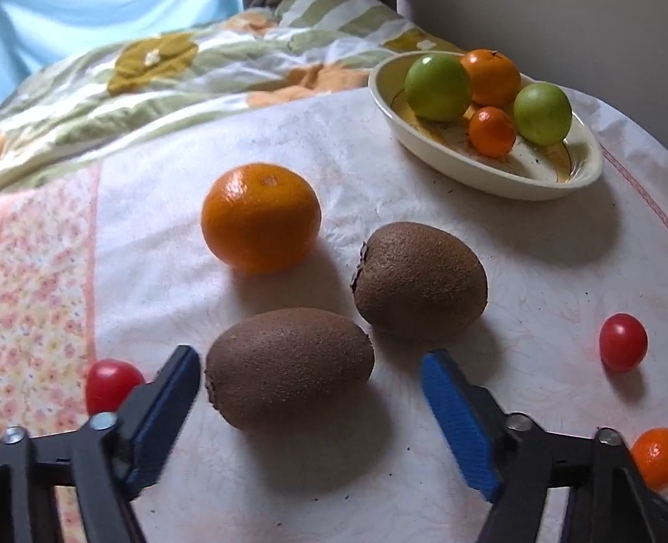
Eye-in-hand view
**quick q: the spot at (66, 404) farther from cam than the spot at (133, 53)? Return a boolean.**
False

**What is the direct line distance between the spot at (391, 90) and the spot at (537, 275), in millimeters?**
My estimate is 182 mm.

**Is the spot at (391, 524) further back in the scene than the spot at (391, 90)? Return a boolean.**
False

